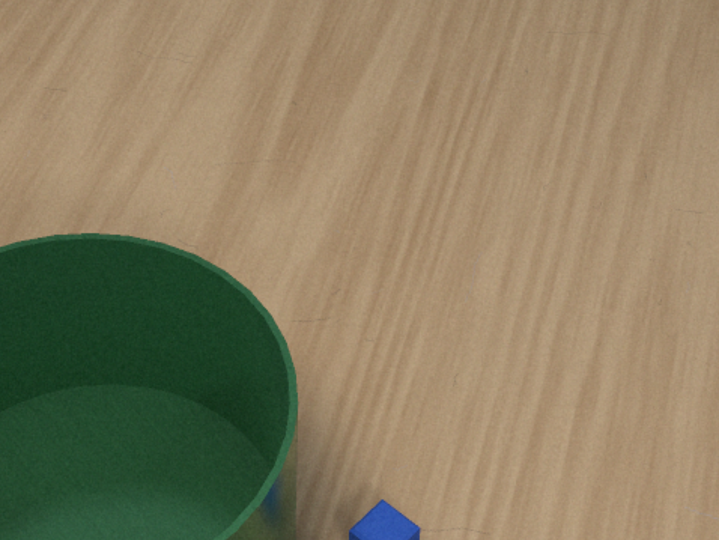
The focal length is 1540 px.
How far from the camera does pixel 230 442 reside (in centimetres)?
66.1

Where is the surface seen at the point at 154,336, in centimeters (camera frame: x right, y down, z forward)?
(-8.7, 2.8, 65.4)

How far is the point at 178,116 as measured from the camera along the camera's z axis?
807mm

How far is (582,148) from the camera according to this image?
0.796 m

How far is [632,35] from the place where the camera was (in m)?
0.858

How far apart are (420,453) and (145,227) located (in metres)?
0.186

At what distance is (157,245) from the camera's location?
61.4 cm

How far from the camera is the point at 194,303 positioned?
0.628m

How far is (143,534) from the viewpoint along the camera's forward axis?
630 millimetres

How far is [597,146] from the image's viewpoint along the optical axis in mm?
796

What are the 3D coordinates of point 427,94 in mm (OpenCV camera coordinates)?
(37, -94, 822)

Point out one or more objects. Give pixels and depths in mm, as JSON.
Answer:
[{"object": "pot", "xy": [53, 438], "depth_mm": 661}]
